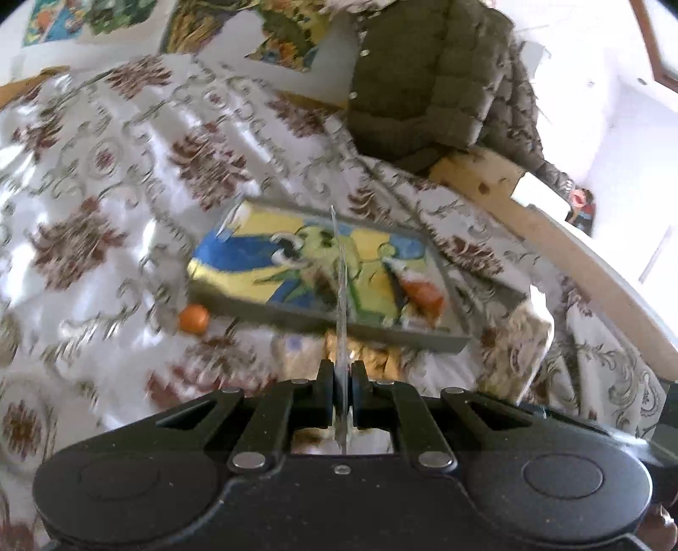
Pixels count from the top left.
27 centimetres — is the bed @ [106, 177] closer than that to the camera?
nope
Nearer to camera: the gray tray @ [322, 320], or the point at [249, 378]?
The point at [249, 378], by the look of it.
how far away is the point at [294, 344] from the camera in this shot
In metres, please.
The camera is 0.305 metres from the point at [294, 344].
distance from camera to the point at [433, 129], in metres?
Looks like 0.662 metres.
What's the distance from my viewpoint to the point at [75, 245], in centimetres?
It's about 28.7 centimetres away.
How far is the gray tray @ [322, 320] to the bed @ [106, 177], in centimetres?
Approximately 41.0 centimetres.
